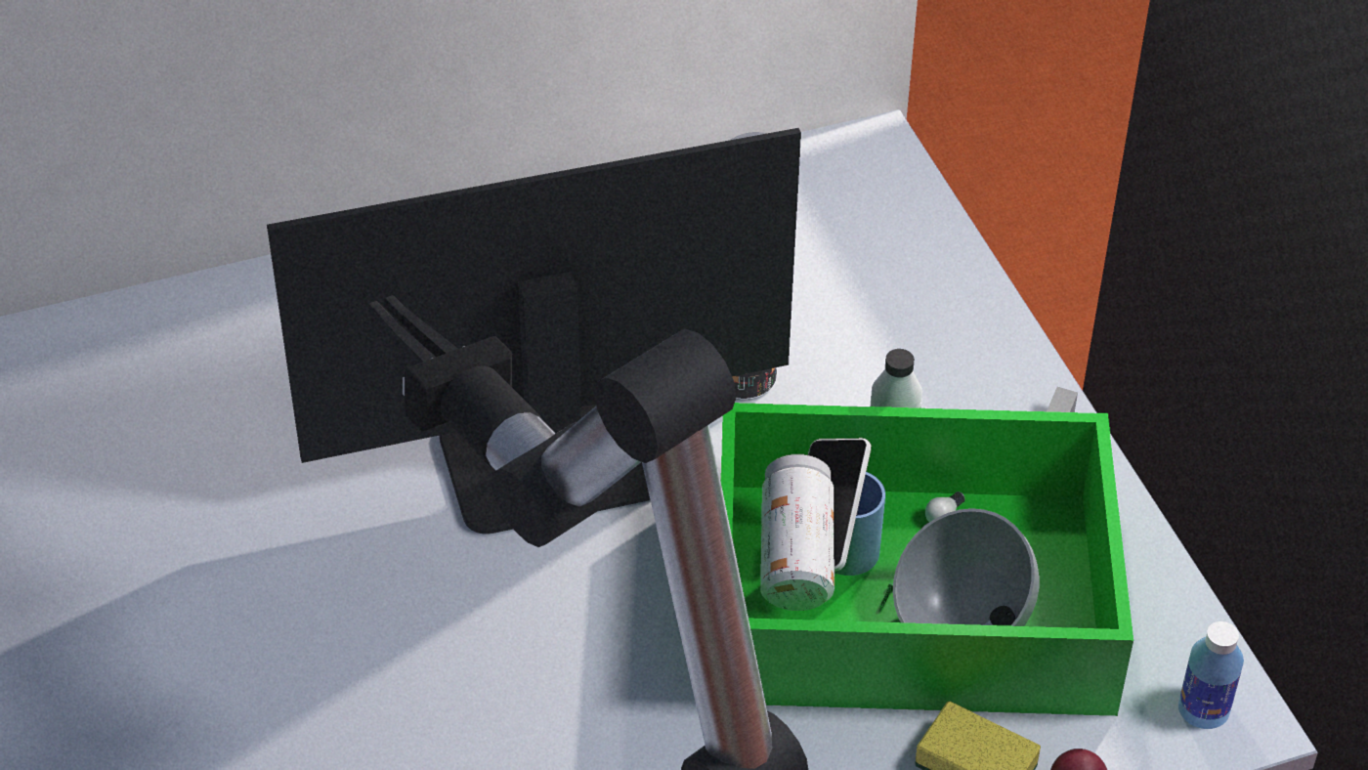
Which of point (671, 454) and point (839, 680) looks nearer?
point (671, 454)

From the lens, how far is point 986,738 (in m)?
2.487

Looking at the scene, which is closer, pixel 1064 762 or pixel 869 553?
pixel 1064 762

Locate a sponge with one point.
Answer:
(973, 744)

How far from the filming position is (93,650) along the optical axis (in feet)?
8.509

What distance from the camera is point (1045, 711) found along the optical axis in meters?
2.546

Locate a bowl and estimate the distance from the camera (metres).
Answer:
[965, 571], 2.629 metres

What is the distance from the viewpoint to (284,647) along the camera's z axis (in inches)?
102.30

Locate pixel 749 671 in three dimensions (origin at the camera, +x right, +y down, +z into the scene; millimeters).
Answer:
(57, 249, 2235)

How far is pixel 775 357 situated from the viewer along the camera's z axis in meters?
2.757

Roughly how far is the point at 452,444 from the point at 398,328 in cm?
39.6

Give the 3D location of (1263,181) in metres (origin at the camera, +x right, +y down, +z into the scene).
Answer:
(0.694, -0.244, 3.075)

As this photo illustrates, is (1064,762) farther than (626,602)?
No

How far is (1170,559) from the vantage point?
269.0cm

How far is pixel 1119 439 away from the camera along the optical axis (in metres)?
3.670

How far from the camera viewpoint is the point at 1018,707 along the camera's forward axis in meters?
2.543

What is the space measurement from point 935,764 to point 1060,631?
6.94 inches

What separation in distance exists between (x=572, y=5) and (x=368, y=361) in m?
0.546

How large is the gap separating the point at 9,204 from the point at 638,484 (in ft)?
2.495
